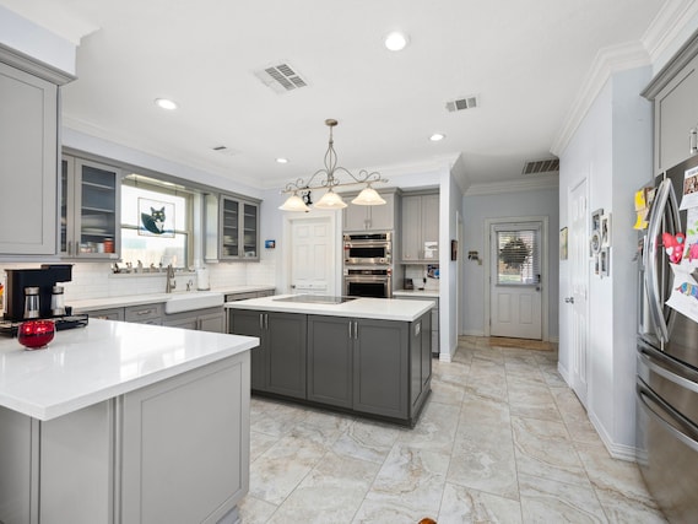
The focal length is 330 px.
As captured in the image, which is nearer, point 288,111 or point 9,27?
point 9,27

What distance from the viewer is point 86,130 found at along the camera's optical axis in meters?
3.51

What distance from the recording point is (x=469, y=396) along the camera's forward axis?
3.18 meters

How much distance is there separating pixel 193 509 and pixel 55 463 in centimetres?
55

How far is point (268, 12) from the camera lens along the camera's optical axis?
76.0 inches

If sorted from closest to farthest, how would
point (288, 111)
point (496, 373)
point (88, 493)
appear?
point (88, 493)
point (288, 111)
point (496, 373)

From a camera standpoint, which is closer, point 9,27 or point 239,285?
point 9,27

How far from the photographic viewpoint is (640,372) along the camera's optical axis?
1845mm

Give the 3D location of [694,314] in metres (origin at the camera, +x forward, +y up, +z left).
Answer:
(1.35, -0.23, -1.49)

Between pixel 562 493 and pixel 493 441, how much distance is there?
0.59 m

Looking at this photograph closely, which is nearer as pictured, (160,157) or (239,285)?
(160,157)

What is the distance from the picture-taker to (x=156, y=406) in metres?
1.30

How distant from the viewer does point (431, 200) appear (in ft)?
16.0

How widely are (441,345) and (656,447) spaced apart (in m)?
2.80

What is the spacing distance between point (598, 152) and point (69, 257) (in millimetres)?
4771

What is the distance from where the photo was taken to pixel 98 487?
1182mm

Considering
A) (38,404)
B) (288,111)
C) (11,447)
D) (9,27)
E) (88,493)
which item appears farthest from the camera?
(288,111)

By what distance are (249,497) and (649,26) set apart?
11.9 feet

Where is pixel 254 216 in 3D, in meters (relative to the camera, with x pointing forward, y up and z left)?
(5.83, 0.79, 1.63)

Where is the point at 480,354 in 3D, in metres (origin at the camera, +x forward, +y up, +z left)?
(4.71, -1.33, -1.92)

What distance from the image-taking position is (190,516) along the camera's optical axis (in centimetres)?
143

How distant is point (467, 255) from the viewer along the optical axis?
598 cm

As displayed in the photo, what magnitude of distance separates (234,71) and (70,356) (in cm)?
214
